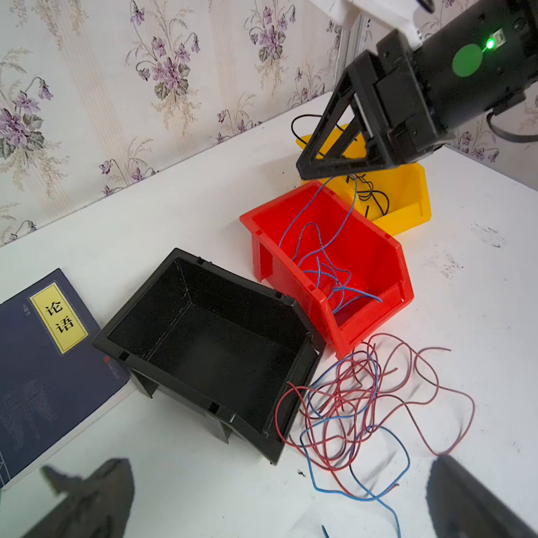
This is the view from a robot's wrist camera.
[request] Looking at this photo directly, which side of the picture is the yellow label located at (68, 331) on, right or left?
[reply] left
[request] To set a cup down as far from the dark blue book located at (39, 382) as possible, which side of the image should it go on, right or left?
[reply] right
